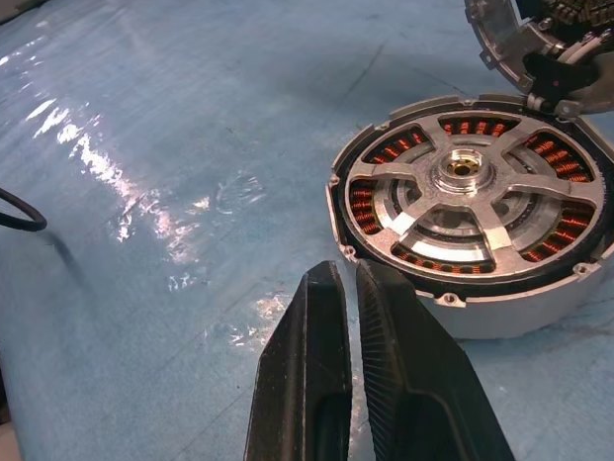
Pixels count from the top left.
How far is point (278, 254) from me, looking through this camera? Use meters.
0.175 m
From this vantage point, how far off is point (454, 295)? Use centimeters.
11.3 cm
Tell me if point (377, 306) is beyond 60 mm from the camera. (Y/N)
Y
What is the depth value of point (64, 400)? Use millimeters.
156 mm
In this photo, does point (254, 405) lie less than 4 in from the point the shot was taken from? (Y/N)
Y
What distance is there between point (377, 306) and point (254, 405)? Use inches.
1.2 in
